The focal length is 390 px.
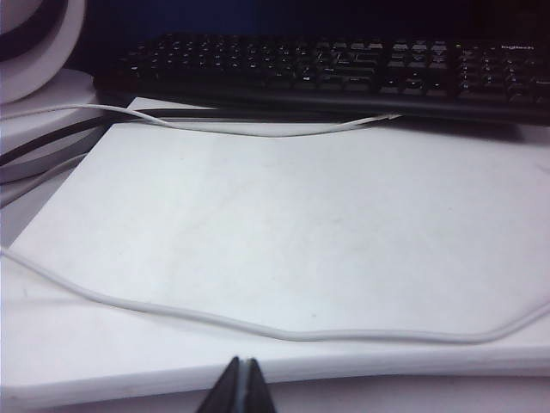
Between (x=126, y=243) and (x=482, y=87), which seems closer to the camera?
(x=126, y=243)

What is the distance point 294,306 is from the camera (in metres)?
0.193

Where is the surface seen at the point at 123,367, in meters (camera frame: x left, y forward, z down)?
(0.068, 0.168, 0.068)

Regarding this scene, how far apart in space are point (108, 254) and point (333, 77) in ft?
0.825

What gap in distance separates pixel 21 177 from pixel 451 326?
0.374 m

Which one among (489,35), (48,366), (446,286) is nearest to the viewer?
(48,366)

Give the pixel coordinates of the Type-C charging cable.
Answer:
[284, 335]

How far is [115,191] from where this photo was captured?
0.272m

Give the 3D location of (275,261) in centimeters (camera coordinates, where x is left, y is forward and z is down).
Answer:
(0.4, 21.8, 3.0)

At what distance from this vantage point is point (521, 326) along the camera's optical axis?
18.4 cm

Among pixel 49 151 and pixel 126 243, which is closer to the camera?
pixel 126 243

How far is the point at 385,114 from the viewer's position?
34.4cm

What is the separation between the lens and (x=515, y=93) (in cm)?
31.8

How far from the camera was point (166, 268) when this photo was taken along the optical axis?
0.699ft

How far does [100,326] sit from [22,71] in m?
0.340

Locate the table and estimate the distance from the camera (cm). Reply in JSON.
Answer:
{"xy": [301, 233], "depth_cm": 23.7}

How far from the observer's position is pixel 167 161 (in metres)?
0.305

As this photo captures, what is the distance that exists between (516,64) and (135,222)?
35.3 cm

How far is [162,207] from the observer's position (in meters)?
0.257
